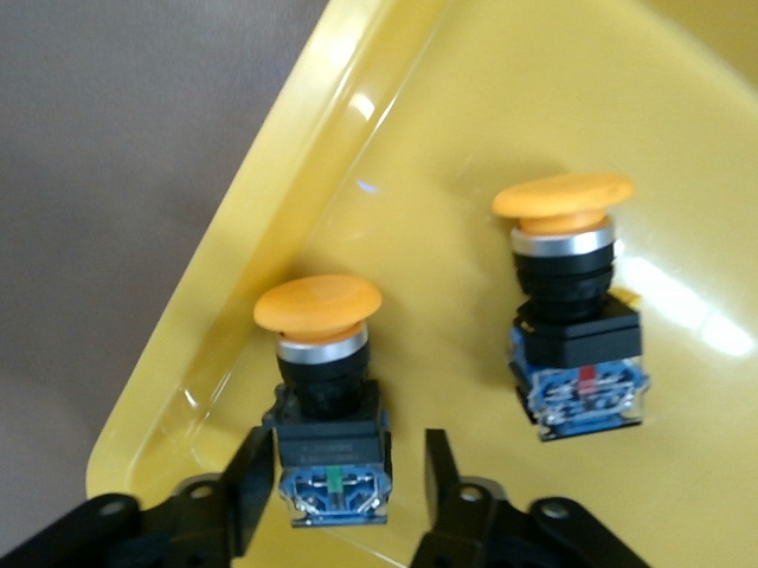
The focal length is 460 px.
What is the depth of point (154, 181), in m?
0.153
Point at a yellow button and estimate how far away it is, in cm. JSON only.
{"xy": [314, 308], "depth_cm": 13.2}
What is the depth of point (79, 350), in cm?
16.8
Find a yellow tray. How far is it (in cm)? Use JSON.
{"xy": [417, 107], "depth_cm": 14.7}
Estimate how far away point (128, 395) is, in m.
0.139
